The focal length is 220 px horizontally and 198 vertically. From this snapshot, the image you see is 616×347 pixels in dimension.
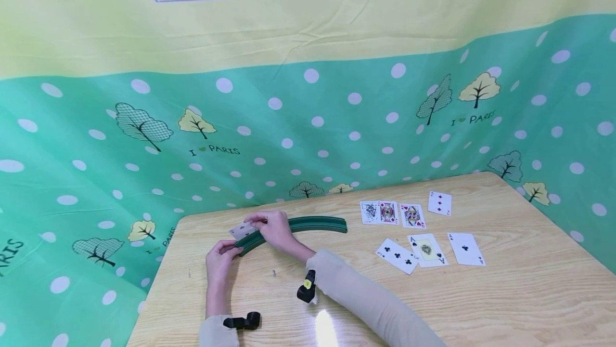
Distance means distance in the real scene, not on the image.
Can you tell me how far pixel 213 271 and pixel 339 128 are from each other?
43.7 centimetres

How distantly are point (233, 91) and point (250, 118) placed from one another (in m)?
0.064

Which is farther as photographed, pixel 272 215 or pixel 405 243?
pixel 405 243

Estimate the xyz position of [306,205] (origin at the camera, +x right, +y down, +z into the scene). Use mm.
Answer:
(-14, 108, 682)

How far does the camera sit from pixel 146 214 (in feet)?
1.969

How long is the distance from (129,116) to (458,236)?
2.536 feet

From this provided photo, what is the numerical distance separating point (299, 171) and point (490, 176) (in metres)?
0.592

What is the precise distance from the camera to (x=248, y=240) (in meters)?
0.580

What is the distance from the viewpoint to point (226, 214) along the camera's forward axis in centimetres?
69.4

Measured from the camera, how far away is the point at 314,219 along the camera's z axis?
584mm

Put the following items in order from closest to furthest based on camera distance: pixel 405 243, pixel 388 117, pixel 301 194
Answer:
pixel 388 117 < pixel 405 243 < pixel 301 194

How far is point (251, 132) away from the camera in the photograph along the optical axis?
474 millimetres

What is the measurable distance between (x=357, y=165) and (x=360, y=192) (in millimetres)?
141

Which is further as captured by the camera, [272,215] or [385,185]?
[385,185]

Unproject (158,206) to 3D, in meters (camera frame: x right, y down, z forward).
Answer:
(-0.428, 0.103, 0.627)

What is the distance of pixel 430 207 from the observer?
24.52 inches

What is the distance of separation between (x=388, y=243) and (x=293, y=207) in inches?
11.24

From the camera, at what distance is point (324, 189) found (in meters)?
0.667

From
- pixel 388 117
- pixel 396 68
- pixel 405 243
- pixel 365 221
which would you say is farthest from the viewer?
pixel 365 221

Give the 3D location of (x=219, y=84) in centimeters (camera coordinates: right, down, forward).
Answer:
(-15.9, -17.0, 38.6)

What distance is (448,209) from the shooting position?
61.3cm

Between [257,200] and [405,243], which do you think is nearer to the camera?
[405,243]

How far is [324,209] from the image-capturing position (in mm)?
663
